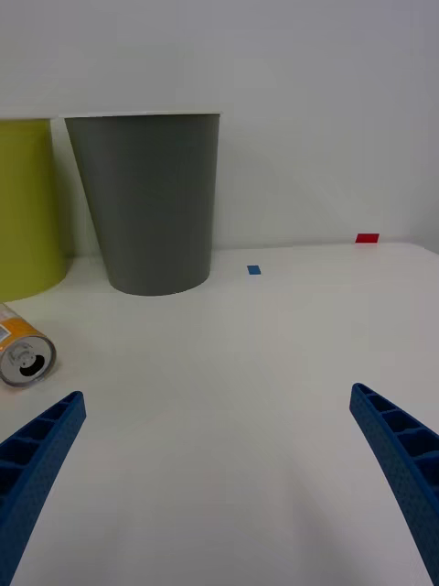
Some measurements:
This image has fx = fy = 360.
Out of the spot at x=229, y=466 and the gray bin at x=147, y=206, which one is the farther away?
The gray bin at x=147, y=206
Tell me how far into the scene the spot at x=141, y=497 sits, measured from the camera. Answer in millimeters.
234 mm
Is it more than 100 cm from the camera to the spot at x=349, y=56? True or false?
False
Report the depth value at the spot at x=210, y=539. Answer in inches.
8.3 in
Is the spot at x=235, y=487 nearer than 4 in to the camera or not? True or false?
False
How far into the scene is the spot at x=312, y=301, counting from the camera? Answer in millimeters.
477 mm
